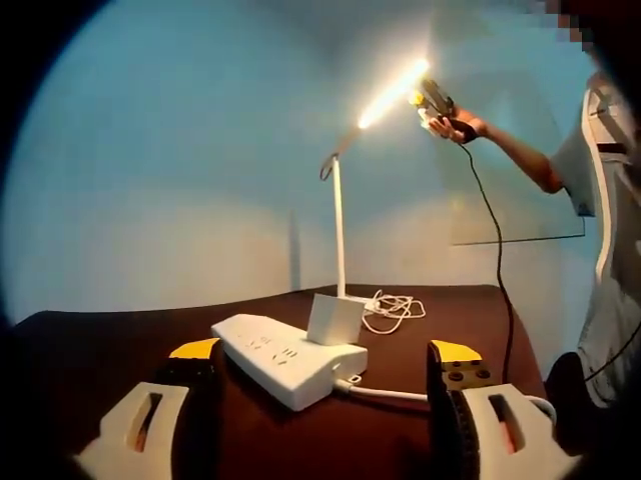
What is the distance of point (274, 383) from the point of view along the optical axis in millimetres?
140

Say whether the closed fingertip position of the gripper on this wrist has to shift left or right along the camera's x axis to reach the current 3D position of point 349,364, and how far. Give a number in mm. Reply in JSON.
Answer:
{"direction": "right", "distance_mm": 25}

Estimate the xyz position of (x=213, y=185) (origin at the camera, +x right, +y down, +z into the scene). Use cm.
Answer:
(-33.5, -18.4, 55.3)

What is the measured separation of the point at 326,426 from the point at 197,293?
1.743 feet

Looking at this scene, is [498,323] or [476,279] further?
[476,279]

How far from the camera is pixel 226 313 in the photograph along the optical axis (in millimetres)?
461

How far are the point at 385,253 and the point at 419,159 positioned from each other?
41.4cm

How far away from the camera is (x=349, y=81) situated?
95.2 centimetres

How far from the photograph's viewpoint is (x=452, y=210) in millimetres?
653

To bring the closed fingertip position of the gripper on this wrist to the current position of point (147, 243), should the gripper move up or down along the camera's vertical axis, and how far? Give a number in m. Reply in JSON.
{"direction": "up", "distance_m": 0.059}

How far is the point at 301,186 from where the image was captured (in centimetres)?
83.6

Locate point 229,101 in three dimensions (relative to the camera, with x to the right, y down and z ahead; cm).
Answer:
(-34.2, -51.9, 56.8)

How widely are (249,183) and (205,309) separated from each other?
0.420 meters

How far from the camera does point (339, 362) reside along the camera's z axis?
0.552ft

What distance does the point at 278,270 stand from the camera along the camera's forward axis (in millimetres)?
737

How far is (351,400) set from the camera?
14.5cm

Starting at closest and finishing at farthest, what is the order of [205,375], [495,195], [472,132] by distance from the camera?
[205,375] < [472,132] < [495,195]

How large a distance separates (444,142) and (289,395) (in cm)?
87.1

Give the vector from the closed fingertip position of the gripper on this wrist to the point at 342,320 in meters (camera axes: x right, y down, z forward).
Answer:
(0.020, 0.027, 0.088)

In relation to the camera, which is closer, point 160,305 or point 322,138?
point 160,305

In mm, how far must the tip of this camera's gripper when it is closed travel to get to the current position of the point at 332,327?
84

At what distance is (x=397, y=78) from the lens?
0.745 meters

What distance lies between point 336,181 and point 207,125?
459mm

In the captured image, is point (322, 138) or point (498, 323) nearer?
point (498, 323)

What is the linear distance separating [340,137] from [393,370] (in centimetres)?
109.4

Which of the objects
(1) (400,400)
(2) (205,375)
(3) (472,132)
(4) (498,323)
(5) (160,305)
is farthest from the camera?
(5) (160,305)

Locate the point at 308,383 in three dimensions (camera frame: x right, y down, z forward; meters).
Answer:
(-0.013, 0.108, 0.142)
